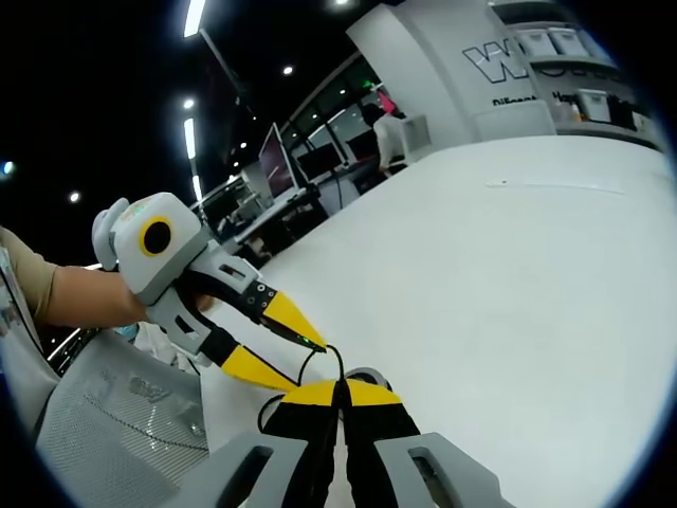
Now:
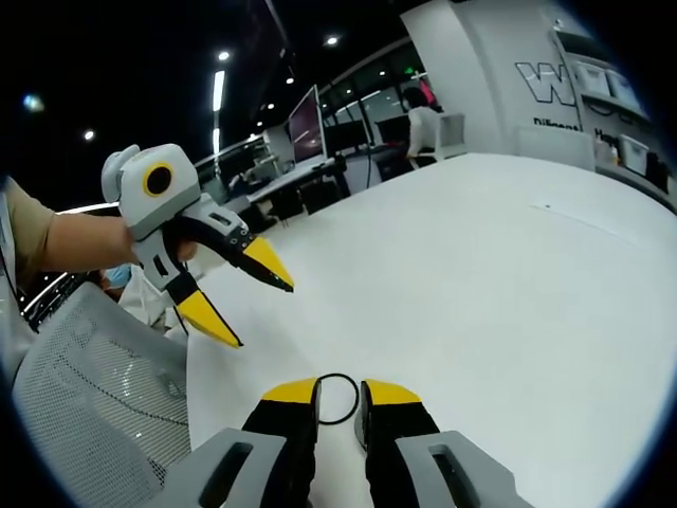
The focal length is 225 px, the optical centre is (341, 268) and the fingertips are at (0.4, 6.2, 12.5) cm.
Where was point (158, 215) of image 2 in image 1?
[164, 275]
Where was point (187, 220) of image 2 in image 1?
[198, 274]
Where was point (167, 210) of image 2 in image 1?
[174, 267]
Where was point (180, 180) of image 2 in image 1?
[181, 232]
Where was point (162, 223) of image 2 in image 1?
[172, 282]
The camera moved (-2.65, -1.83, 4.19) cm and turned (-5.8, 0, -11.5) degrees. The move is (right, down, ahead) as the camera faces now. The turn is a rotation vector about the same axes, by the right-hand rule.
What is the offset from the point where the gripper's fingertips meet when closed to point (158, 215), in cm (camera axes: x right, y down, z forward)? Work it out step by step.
Match in image 1: (164, 275)
Lens distortion: too large to triangulate
Depth by eye ≈ 13.5 cm
Right of the camera ≈ -15.0 cm
Down from the camera ≈ -4.4 cm
From the fingertips = (right, down, depth) - fingertips = (-15.0, -4.4, 13.5) - (0.4, 6.2, 12.5) = (-15.4, -10.6, 1.0) cm
Between the fingers? no
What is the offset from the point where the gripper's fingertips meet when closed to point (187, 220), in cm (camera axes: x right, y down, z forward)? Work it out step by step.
Match in image 1: (198, 274)
Lens distortion: too large to triangulate
Depth by eye ≈ 16.1 cm
Right of the camera ≈ -13.5 cm
Down from the camera ≈ -4.2 cm
From the fingertips = (right, down, depth) - fingertips = (-13.5, -4.2, 16.1) - (0.4, 6.2, 12.5) = (-13.9, -10.4, 3.6) cm
Between the fingers? no
